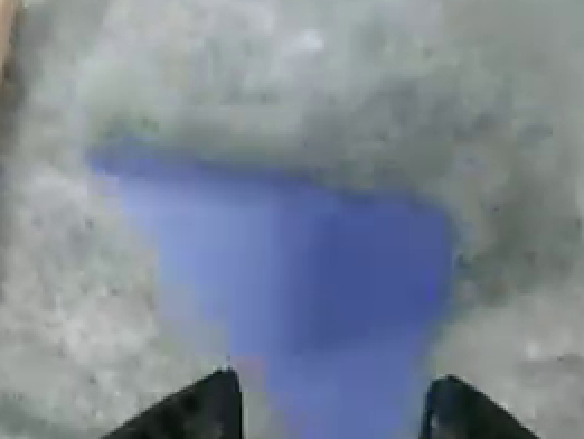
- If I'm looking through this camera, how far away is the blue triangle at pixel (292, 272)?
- 14.5 centimeters
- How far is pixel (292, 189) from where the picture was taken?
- 14.1 centimeters
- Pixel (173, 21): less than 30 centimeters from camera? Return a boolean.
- true
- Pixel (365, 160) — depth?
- 13.9 centimeters
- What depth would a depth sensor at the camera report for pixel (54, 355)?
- 15.1 centimeters
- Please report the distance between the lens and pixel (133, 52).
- 13.4 centimeters
